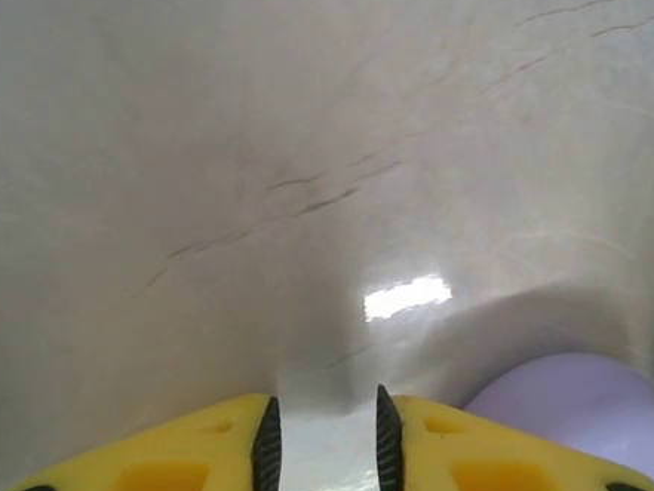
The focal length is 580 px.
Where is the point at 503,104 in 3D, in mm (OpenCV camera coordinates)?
(27, -22, 89)

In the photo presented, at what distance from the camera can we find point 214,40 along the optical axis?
71 millimetres

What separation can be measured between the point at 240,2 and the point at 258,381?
0.056 meters

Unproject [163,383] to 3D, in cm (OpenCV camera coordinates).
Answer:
(-2.4, 2.0, 8.7)

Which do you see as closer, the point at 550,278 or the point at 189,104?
the point at 189,104

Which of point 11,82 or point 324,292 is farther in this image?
point 324,292

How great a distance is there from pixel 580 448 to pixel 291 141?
0.069 meters

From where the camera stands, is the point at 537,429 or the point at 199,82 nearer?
the point at 199,82

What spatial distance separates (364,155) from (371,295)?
2.3cm

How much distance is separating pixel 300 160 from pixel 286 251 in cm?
1.4

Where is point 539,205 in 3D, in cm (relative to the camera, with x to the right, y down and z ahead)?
(3.6, -0.7, 9.9)

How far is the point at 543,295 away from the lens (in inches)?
4.20

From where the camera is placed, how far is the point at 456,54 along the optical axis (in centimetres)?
8.3

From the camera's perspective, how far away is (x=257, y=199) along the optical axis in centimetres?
8.1

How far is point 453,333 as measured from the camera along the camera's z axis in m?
0.103

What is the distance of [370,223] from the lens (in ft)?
0.291

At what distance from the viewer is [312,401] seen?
0.097 metres

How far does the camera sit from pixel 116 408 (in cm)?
8.6

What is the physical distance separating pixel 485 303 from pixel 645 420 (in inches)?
1.30

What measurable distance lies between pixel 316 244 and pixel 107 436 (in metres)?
0.042

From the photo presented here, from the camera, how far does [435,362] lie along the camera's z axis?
10.4 centimetres
